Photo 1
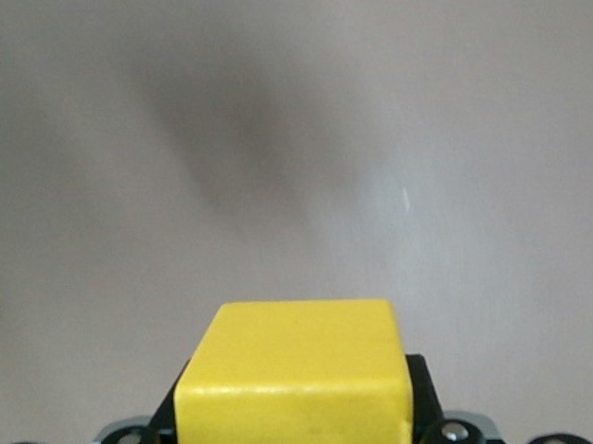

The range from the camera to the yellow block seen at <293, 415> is 12 cm.
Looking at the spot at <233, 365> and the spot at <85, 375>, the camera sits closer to the spot at <233, 365>.
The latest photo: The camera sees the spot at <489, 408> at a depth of 37 cm.
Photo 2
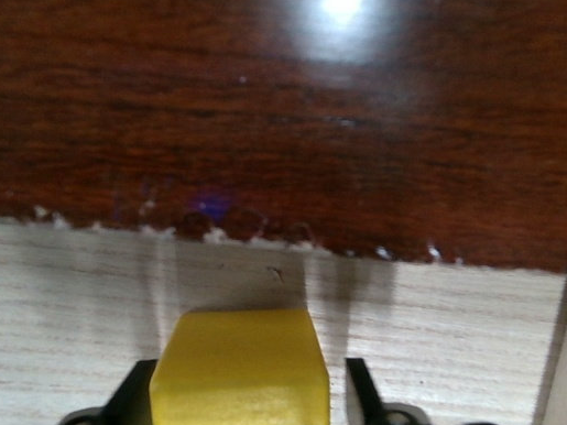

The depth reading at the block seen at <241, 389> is 11 cm.
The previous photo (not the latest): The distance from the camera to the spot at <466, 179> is 35 cm.
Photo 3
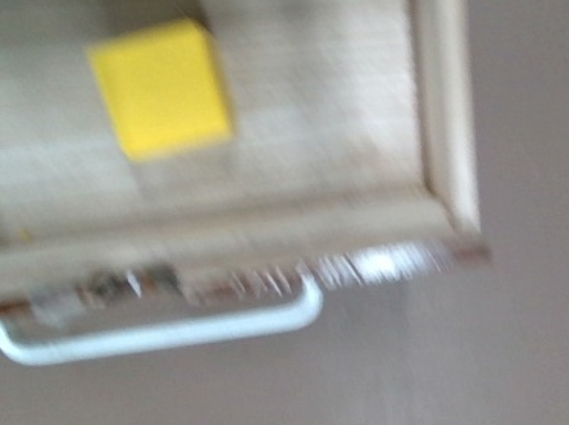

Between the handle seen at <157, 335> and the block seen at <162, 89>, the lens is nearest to the block.
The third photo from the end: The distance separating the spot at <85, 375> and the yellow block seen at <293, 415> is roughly 30 cm.
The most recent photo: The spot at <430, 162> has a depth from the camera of 30 cm.
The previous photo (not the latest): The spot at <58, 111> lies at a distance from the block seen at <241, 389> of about 8 cm.
